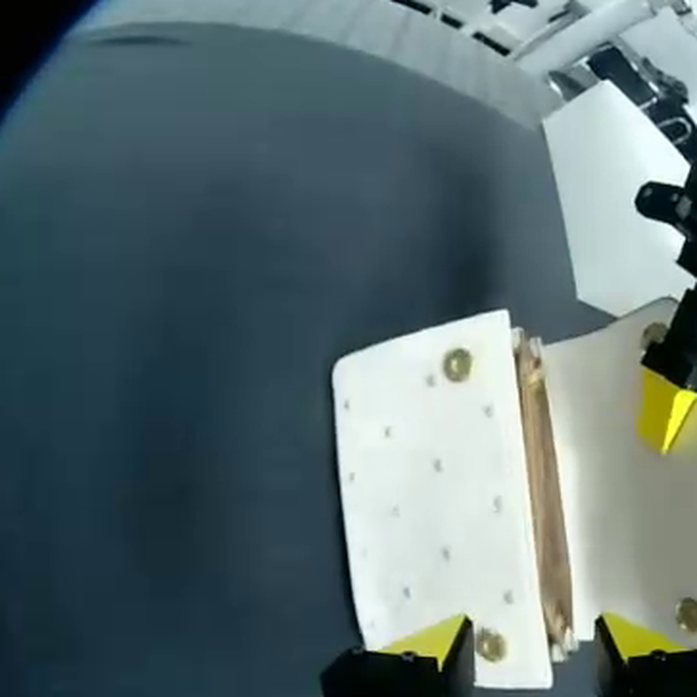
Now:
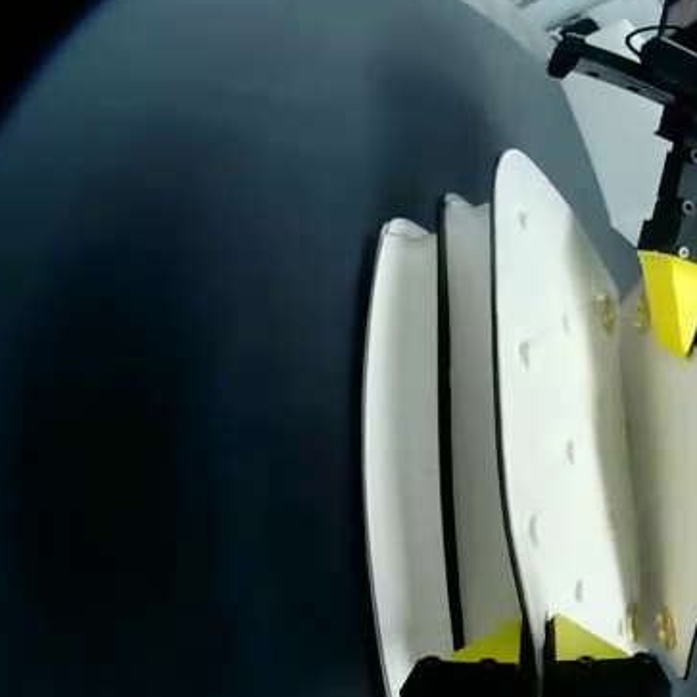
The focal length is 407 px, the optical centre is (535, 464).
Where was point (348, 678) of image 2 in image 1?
[329, 617]
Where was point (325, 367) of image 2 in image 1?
[326, 463]
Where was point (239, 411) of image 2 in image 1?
[283, 487]
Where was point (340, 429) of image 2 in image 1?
[334, 494]
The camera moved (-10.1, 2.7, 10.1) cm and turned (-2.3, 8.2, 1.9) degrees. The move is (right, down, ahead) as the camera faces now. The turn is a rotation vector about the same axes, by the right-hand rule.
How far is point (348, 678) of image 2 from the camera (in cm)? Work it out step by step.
In image 1: (329, 617)
Lens distortion: too large to triangulate
Estimated depth ~ 10.7 cm
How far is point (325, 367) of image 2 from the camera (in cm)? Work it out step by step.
In image 1: (326, 463)
Lens distortion: too large to triangulate
Estimated depth ~ 11.8 cm
